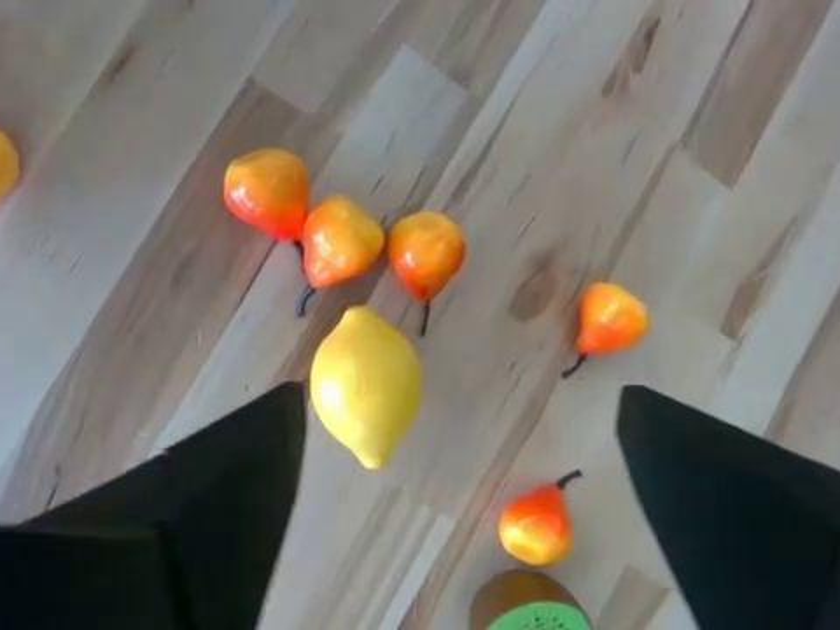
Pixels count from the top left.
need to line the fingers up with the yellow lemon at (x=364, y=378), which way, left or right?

left

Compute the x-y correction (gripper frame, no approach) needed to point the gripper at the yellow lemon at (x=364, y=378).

1.1 inches to the left, 1.4 inches down

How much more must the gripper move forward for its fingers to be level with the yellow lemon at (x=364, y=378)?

~3.6 inches

